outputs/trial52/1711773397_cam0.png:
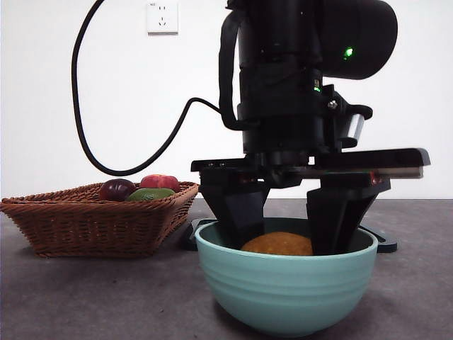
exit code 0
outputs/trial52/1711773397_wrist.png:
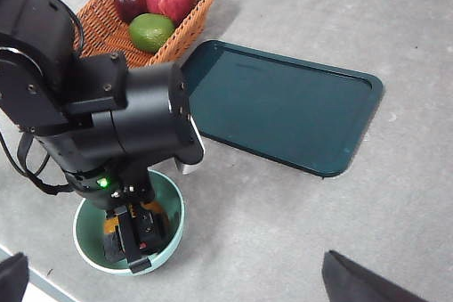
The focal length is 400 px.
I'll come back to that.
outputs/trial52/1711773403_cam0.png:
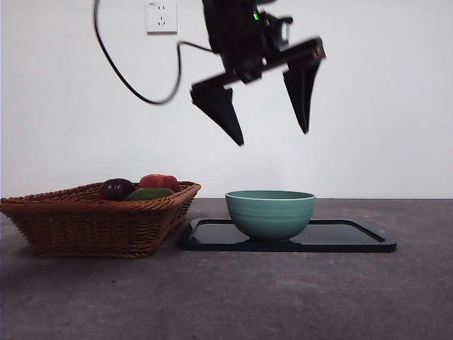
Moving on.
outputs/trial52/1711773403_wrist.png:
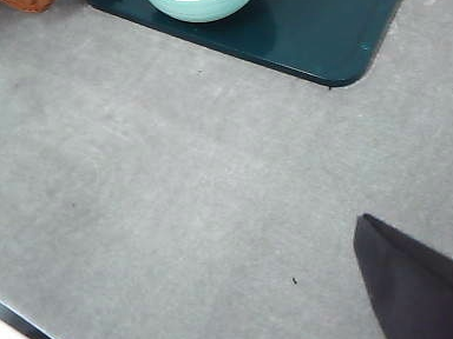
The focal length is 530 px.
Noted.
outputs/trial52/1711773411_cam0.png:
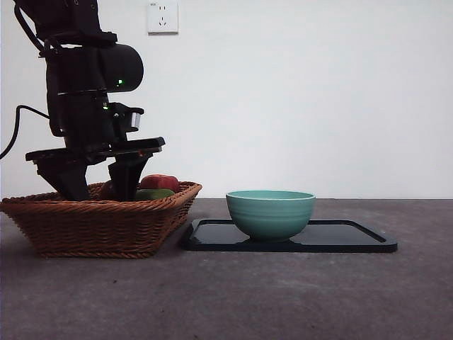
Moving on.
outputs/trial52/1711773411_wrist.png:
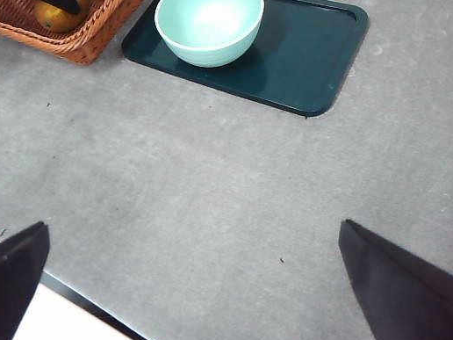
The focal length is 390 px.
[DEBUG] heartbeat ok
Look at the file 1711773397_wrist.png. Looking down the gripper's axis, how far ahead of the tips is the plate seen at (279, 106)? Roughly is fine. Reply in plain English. About 41 cm along the axis.
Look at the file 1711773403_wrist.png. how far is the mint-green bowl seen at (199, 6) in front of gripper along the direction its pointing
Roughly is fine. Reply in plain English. 32 cm.
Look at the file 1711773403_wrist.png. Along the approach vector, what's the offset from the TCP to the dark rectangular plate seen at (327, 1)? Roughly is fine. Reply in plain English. Roughly 35 cm.
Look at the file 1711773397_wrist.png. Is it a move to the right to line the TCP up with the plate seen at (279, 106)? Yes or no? yes
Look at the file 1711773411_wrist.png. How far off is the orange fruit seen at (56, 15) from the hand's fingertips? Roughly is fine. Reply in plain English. approx 44 cm
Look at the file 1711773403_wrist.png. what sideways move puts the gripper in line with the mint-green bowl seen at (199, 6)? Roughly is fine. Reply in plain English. Around 3 cm to the right.
